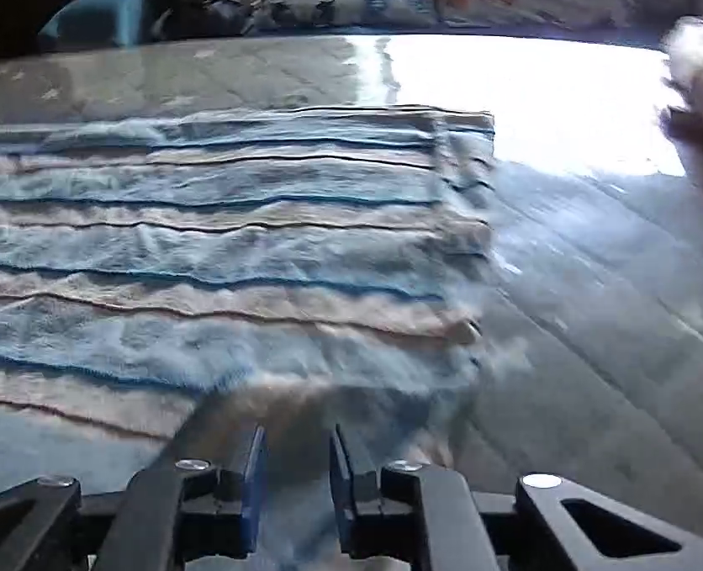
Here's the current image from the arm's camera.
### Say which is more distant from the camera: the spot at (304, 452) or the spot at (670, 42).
spot at (670, 42)

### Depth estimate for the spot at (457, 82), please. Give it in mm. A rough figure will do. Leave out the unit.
432

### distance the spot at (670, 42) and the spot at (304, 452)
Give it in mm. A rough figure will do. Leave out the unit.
450

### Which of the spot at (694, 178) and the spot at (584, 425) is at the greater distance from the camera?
spot at (694, 178)

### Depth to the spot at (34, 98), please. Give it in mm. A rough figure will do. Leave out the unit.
487

